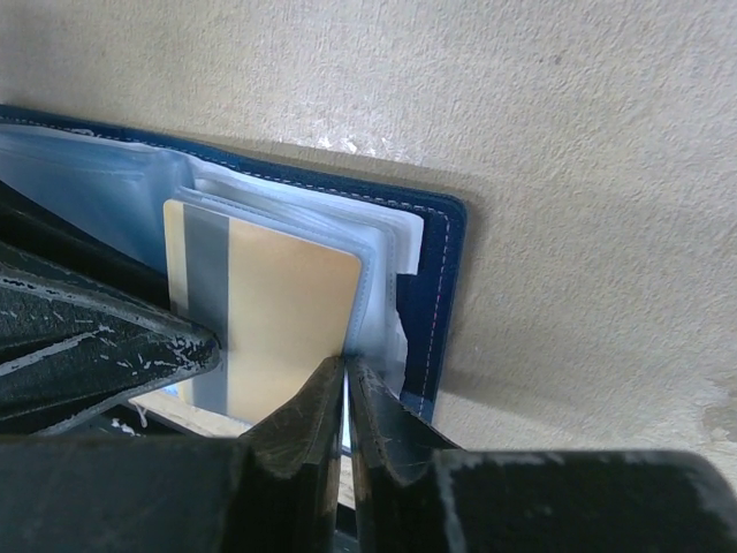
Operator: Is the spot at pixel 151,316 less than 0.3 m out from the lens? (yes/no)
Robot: yes
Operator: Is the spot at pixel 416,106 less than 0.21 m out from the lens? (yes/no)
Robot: yes
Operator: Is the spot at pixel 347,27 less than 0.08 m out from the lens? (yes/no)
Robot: no
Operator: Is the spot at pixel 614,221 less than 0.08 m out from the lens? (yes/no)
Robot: no
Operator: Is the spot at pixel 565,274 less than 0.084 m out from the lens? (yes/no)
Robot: no
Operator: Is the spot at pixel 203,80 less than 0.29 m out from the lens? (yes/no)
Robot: yes
